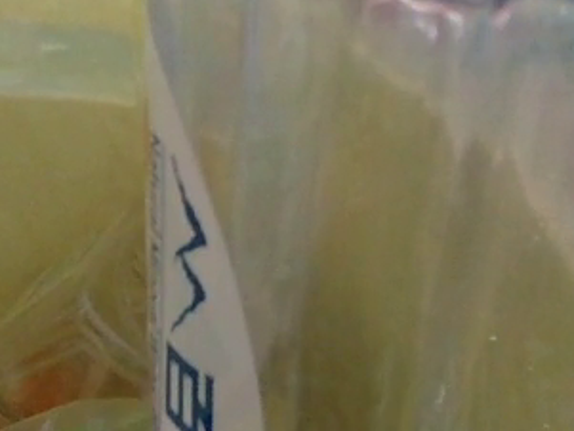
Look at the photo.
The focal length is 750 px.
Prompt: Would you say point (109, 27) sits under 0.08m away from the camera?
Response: nope

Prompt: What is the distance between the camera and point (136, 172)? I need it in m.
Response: approx. 0.240m

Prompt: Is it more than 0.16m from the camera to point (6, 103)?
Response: yep

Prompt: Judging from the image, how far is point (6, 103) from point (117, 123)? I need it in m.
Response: approx. 0.028m

